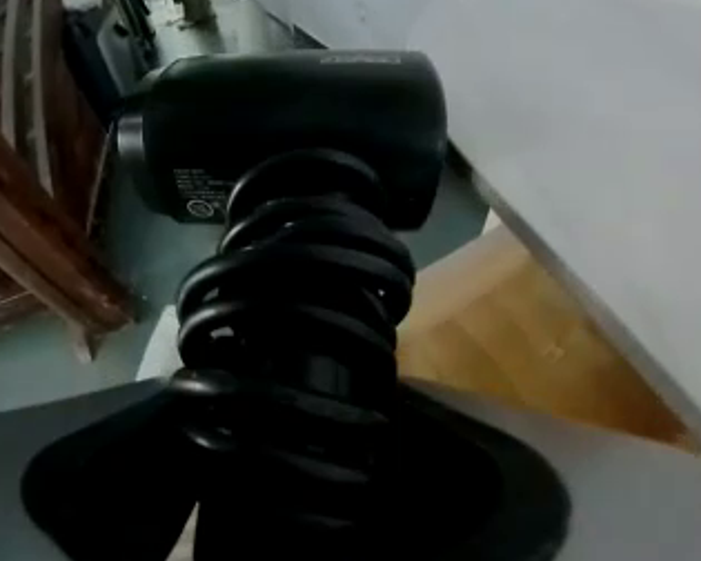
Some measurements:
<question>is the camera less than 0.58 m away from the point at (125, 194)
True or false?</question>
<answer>False.</answer>
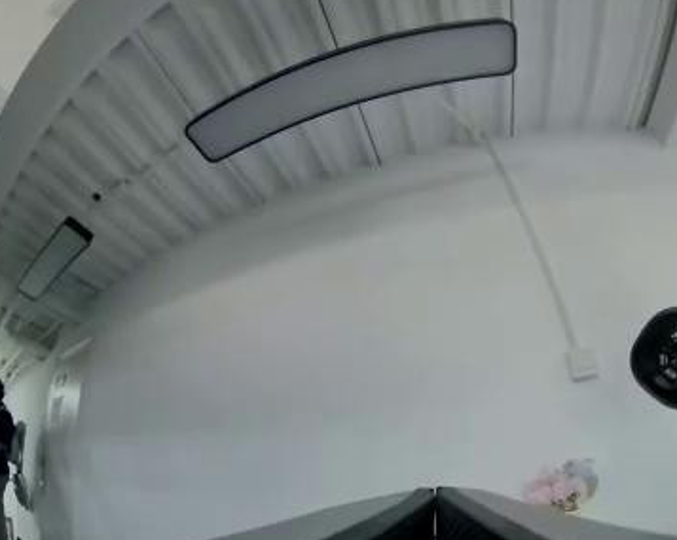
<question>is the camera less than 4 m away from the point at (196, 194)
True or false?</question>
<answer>True.</answer>
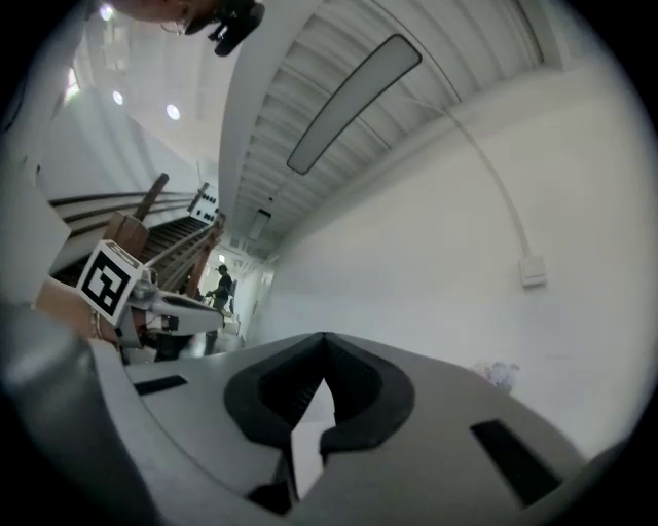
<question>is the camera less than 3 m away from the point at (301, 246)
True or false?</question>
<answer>True.</answer>
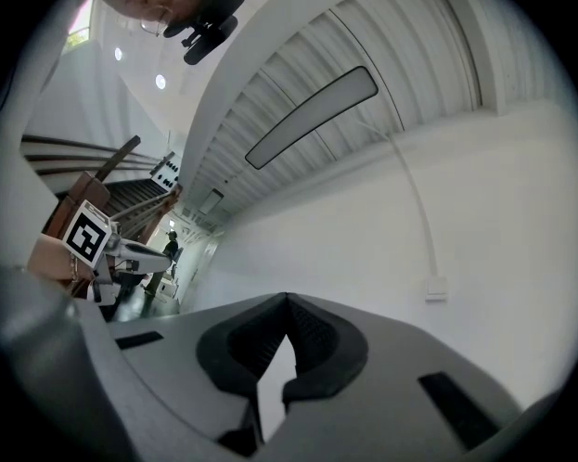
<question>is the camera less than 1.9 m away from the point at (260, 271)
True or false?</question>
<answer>True.</answer>
